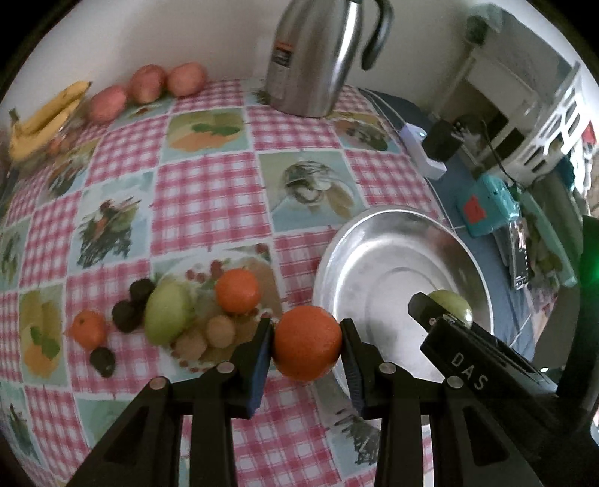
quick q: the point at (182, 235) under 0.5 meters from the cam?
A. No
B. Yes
B

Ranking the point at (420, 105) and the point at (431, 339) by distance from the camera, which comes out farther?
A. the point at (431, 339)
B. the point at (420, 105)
B

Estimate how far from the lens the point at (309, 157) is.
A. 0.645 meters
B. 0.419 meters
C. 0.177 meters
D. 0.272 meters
D

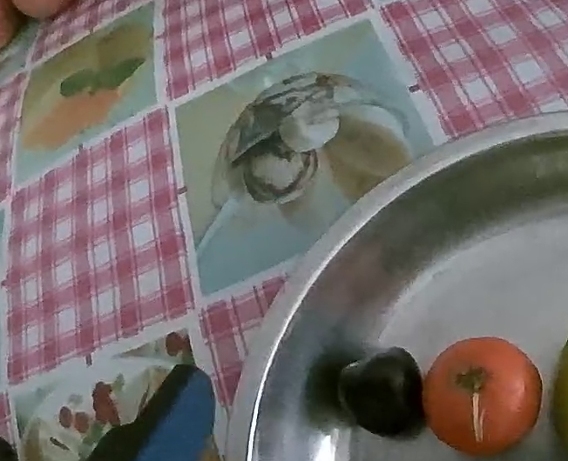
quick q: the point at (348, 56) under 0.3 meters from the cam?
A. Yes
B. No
A

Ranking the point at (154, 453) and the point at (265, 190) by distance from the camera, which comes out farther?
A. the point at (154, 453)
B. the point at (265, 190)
B

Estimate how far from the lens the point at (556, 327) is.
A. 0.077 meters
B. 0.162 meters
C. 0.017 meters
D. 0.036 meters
B

